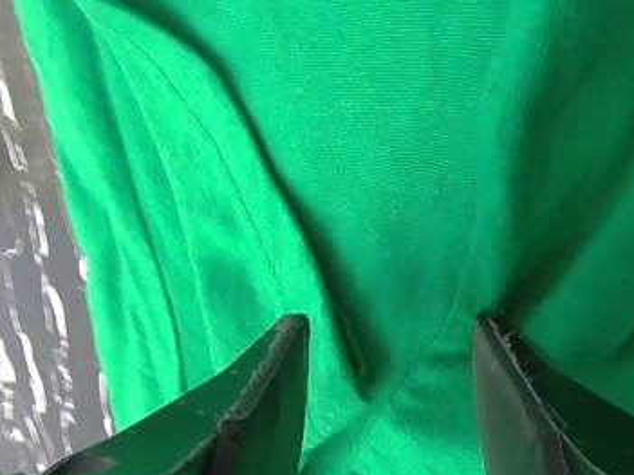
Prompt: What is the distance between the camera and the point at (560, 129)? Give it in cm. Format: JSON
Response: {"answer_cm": 11}

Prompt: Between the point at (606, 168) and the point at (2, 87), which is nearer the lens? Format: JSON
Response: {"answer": "point at (606, 168)"}

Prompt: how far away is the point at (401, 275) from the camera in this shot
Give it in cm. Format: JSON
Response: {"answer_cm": 15}

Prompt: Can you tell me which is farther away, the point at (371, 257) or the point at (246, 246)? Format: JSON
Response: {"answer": "point at (246, 246)"}

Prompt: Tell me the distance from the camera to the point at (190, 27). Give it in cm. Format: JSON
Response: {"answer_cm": 18}

